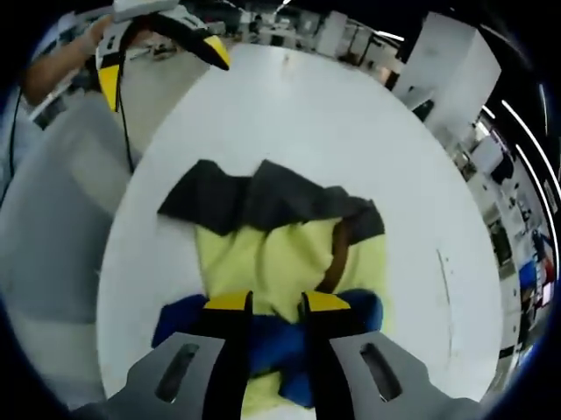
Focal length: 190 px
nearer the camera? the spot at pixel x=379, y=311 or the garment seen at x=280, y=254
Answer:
spot at pixel x=379, y=311
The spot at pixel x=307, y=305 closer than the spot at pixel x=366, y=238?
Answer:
Yes.
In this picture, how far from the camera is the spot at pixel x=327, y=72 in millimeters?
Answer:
796
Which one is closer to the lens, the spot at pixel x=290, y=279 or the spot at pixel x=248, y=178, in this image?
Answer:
spot at pixel x=290, y=279
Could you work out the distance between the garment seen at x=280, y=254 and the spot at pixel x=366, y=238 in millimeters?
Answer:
125
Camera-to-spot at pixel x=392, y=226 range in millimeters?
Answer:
274
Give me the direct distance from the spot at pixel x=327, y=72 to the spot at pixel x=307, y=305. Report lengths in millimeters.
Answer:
1115
